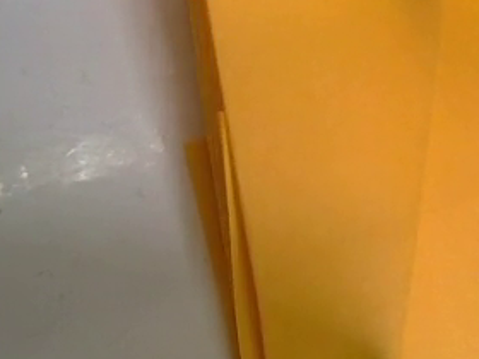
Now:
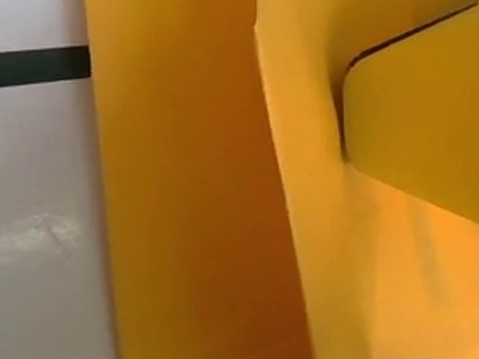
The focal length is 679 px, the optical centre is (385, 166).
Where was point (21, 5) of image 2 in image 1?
out of view
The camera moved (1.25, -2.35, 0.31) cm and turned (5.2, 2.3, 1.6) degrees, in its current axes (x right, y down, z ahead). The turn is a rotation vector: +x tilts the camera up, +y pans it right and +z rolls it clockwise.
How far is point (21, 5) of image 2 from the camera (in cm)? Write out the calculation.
In image 1: out of view, so can't triangulate
Depth ~ 7.9 cm
